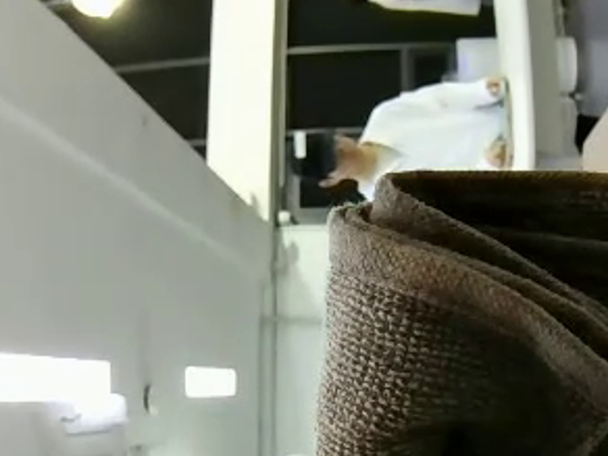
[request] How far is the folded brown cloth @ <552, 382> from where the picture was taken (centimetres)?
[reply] roughly 10.8 cm
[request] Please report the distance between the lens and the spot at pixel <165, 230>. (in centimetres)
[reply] roughly 418.7 cm
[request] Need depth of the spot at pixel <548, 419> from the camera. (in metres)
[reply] roughly 0.110 m
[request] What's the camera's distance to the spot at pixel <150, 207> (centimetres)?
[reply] roughly 402.6 cm
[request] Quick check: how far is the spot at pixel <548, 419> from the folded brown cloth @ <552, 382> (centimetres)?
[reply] roughly 0.6 cm
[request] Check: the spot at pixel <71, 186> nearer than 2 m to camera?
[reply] no
